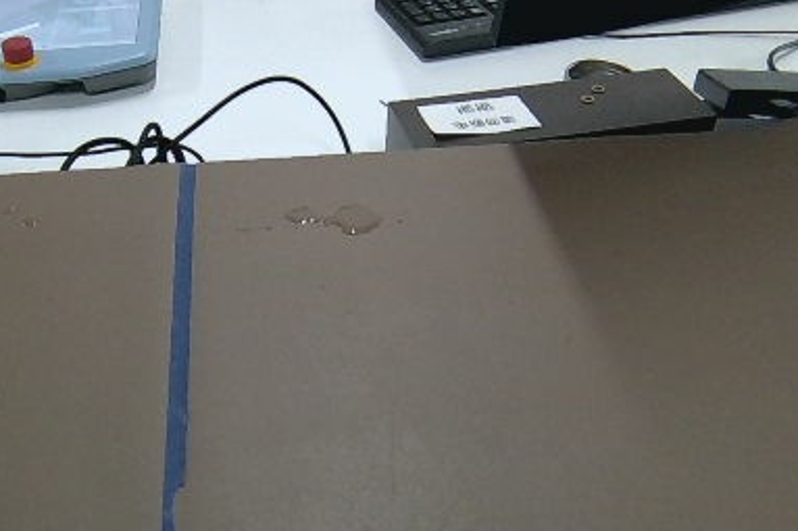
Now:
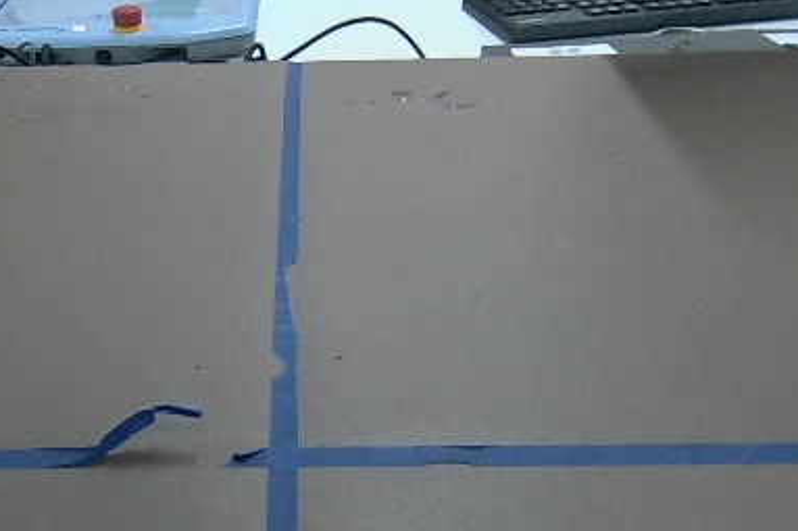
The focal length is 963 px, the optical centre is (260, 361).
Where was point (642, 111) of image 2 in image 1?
[545, 234]
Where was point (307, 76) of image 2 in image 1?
[201, 187]
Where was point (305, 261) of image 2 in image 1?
[193, 483]
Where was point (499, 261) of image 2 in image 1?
[391, 476]
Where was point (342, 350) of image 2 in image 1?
out of view
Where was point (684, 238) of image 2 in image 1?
[578, 432]
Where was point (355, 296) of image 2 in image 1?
out of view
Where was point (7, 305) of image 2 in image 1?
out of view
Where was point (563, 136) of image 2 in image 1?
[463, 277]
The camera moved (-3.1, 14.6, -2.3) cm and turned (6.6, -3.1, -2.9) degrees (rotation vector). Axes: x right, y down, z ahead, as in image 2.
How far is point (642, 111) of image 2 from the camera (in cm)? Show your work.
Same point in image 1: (545, 234)
Lens distortion: small
Corrected for the turn = (545, 234) rotated by (-6.6, 3.1, 2.9) degrees = (604, 360)
Shift in y = 360 − 111 = 249 px
Pixels from centre = 360 − 361 = -1 px
Depth = (focal length × move down − pixels from centre × move ahead) ÷ shift = (963 × 14.6 − (-1) × (-2.3)) ÷ 249 = (14059.8 − 2.3) ÷ 249 = 14057.5 ÷ 249 = 56.5 cm
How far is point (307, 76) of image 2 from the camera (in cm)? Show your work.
Same point in image 1: (201, 187)
Lens distortion: small
Corrected for the turn = (201, 187) rotated by (-6.6, 3.1, 2.9) degrees = (260, 298)
Shift in y = 298 − 76 = 222 px
Pixels from centre = 298 − 361 = -63 px
Depth = (focal length × move down − pixels from centre × move ahead) ÷ shift = (963 × 14.6 − (-63) × (-2.3)) ÷ 222 = (14059.8 − 144.9) ÷ 222 = 13914.9 ÷ 222 = 62.7 cm
